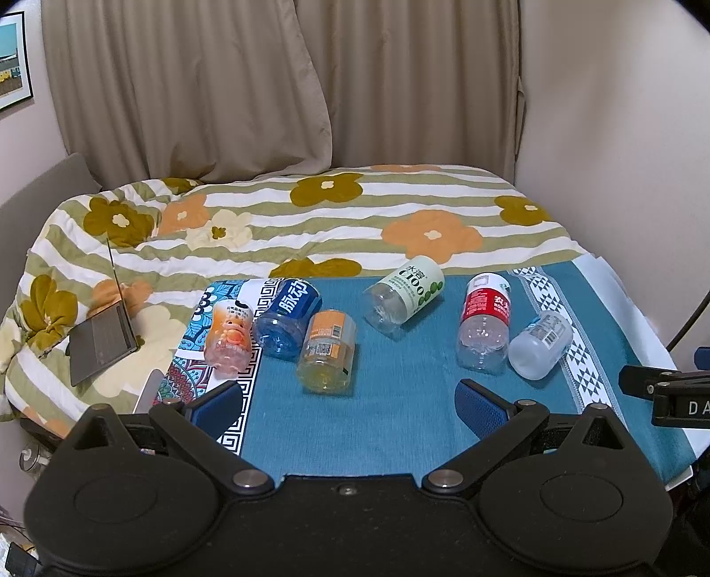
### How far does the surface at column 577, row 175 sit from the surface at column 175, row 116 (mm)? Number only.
1667

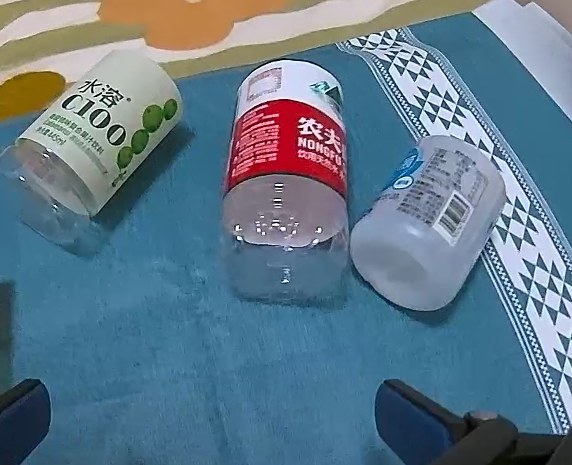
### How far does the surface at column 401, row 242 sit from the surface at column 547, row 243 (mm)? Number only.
131

